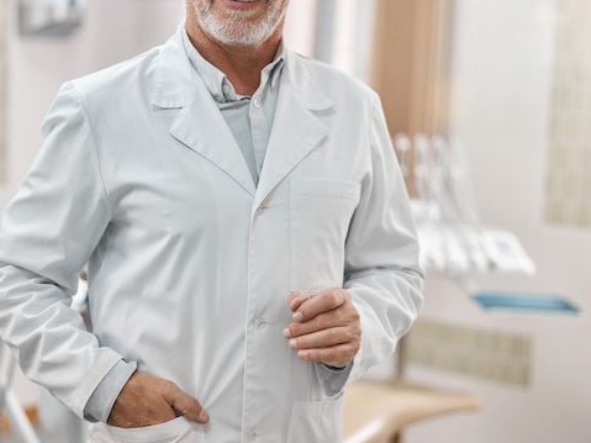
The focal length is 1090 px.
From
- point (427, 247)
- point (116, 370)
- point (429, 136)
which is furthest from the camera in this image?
point (429, 136)

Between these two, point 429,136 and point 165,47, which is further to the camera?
point 429,136

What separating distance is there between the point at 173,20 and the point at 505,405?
7.76ft

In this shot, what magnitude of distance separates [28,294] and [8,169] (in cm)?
335

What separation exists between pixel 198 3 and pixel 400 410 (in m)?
2.02

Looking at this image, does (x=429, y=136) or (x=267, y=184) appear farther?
(x=429, y=136)

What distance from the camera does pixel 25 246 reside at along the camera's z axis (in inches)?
61.3

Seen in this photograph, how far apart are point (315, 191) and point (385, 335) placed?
0.26 meters

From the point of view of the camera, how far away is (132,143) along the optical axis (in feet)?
5.22

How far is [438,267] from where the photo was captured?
3.59 meters

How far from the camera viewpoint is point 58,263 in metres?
1.56

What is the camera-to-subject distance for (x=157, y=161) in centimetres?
159

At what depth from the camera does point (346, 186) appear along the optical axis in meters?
1.67

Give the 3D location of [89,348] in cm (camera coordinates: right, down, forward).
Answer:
(-29, 18, 154)

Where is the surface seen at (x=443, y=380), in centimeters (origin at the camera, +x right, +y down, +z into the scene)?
(63, 67, 463)

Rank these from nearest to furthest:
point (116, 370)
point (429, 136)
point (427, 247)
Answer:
1. point (116, 370)
2. point (427, 247)
3. point (429, 136)

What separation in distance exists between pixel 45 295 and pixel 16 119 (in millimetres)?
3362

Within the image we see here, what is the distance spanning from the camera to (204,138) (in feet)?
5.25

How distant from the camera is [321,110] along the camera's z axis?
172 centimetres

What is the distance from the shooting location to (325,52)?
466 cm

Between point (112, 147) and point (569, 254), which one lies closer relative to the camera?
point (112, 147)

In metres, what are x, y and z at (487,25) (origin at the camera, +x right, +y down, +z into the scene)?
(0.77, -0.79, 4.41)

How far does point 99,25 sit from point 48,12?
622 mm
